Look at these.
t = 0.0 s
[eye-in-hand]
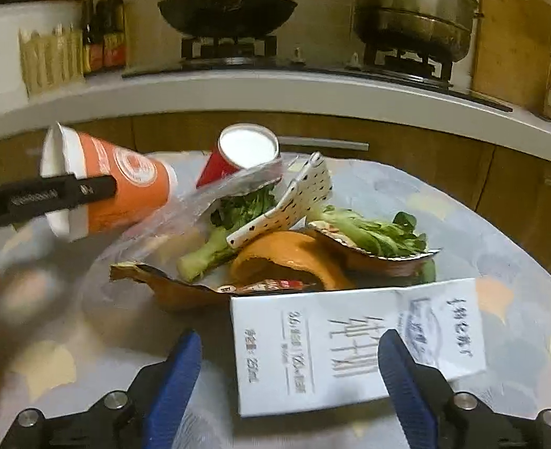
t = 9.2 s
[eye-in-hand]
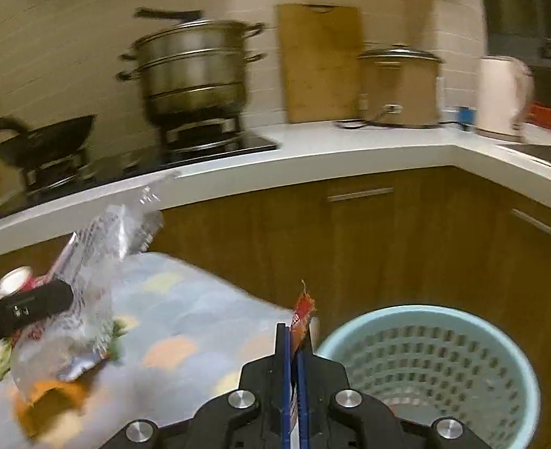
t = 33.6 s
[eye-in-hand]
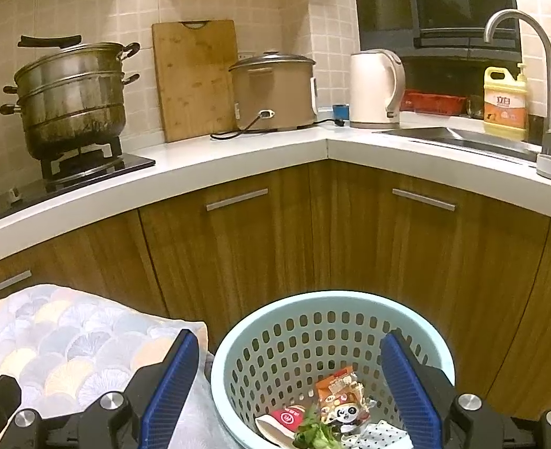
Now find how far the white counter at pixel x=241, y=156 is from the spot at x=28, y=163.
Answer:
0.770 m
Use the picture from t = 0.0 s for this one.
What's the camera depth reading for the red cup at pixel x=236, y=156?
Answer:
0.244 m
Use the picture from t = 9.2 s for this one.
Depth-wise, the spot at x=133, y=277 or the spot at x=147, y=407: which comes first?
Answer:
the spot at x=147, y=407
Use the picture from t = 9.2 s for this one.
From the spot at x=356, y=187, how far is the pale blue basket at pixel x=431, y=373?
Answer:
0.374 m
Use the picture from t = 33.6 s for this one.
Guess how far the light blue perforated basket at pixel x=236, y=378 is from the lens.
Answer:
0.359 m
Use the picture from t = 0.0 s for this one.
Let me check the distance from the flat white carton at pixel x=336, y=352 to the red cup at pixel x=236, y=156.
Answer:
0.164 m
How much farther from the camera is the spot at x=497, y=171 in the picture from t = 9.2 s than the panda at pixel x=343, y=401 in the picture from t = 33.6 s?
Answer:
0.140 m
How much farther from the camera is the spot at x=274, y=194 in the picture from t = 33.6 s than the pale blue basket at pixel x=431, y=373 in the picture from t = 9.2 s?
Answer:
0.292 m
